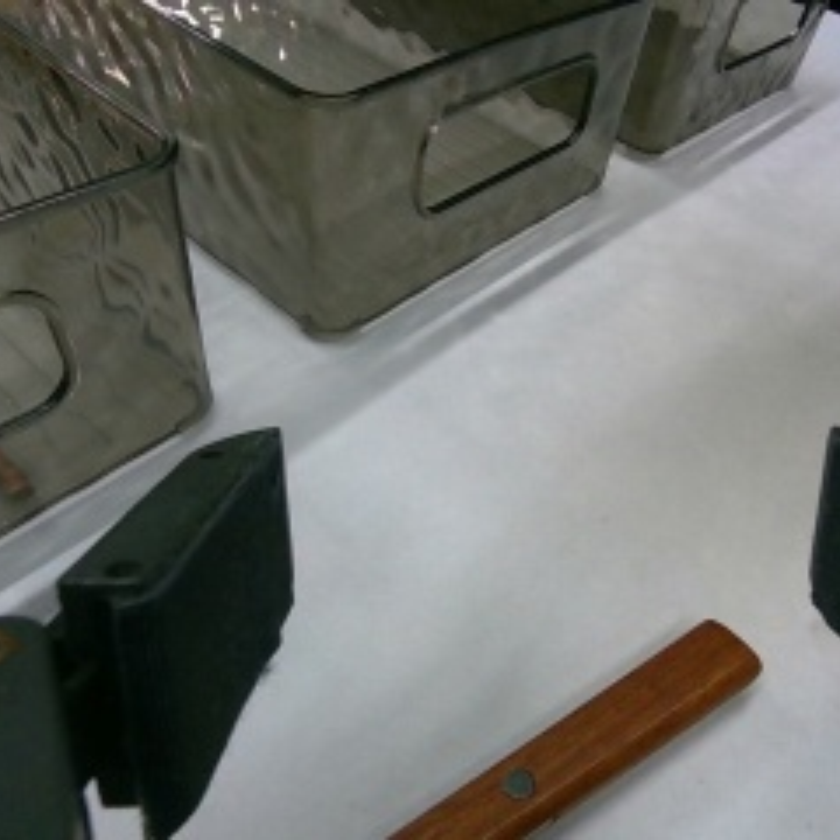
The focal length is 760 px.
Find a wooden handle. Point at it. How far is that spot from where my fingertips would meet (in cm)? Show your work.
Where the fingertips would meet: pixel (557, 471), depth ≈ 11.4 cm
Wooden handle: pixel (701, 670), depth ≈ 16.3 cm
Forward = object depth - fingertip depth = 16.3 - 11.4 = 4.9 cm
Right of the fingertips ≈ 3.5 cm
Down from the fingertips ≈ 4.6 cm
Distance = sqrt(forward^2 + right^2 + down^2) = sqrt(4.9^2 + 3.5^2 + 4.6^2) = 7.6 cm
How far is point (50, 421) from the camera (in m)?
0.161
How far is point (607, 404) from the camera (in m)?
0.228
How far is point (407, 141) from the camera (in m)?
0.198
